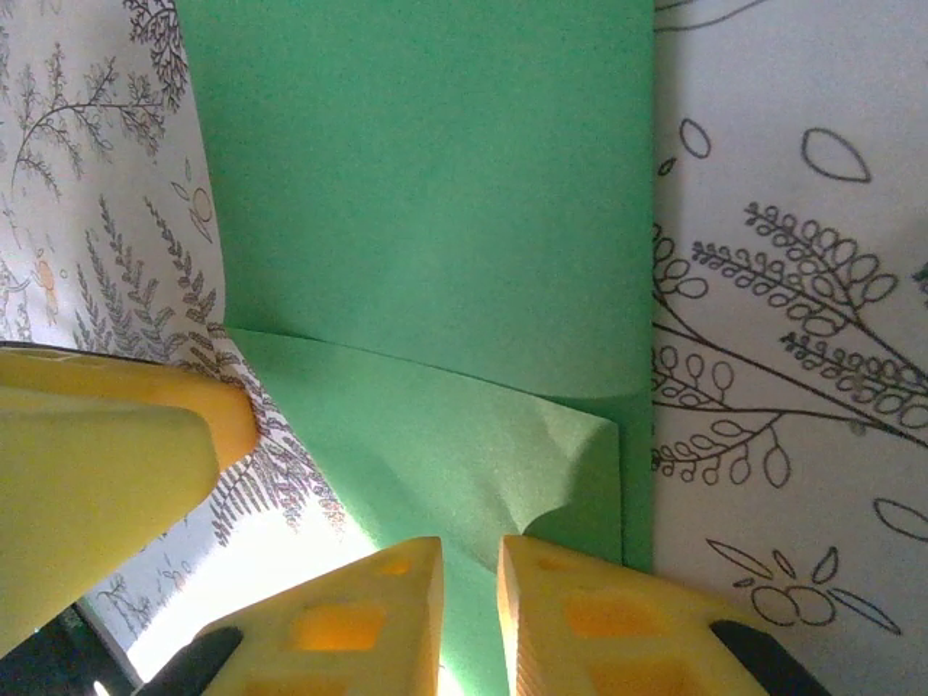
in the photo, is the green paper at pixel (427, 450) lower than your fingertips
no
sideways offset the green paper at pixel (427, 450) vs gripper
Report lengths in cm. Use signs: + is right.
-0.8
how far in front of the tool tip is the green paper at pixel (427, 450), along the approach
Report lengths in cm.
1.2
